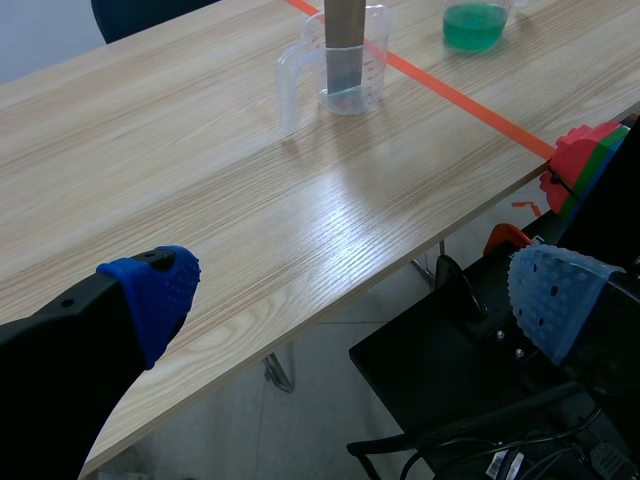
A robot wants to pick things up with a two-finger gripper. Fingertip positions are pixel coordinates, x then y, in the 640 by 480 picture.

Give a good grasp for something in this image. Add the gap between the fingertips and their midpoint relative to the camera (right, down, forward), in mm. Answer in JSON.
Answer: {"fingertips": [[436, 280], [479, 287]], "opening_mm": 59, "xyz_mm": [187, 50, 543]}

